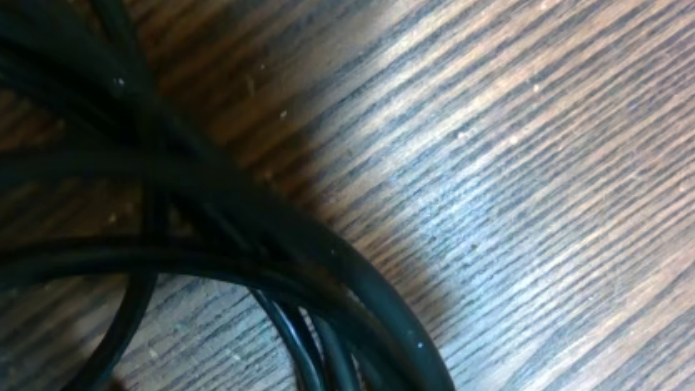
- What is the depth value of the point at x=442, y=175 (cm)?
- I'd say 9.3 centimetres.
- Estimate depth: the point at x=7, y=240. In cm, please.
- Close to 7.5 centimetres.
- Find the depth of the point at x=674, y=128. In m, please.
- Close to 0.104 metres.
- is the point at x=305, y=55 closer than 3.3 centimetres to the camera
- no
